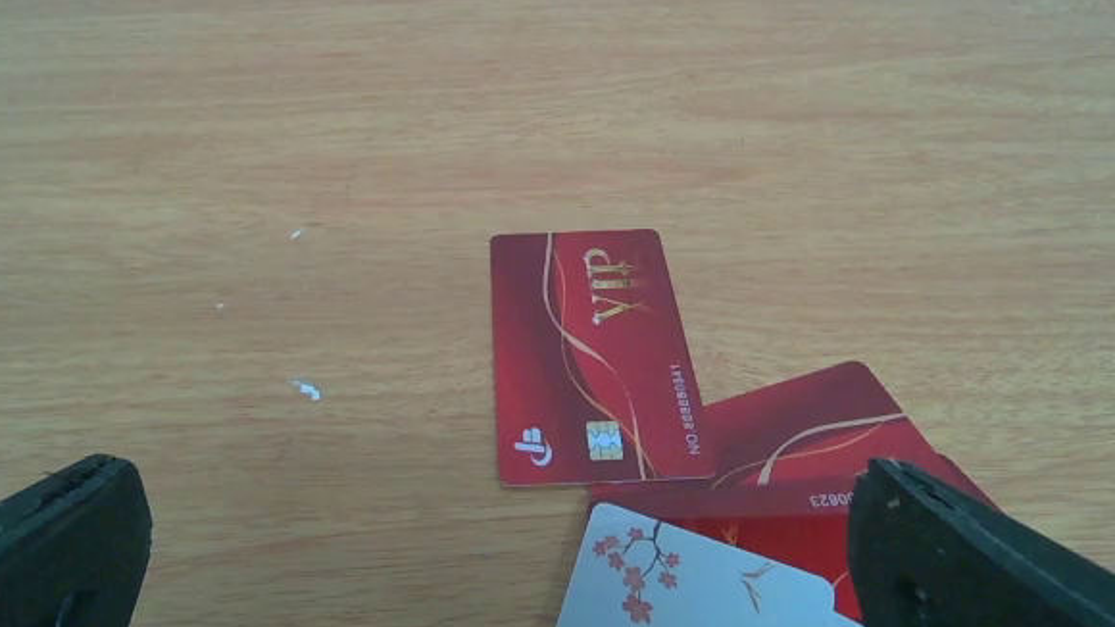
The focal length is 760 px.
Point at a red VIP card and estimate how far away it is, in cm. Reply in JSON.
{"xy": [596, 379], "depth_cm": 20.4}
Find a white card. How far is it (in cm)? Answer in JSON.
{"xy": [673, 618], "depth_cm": 16.0}
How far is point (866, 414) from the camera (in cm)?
19.4
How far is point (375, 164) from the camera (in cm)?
26.9
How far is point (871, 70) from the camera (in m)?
0.301
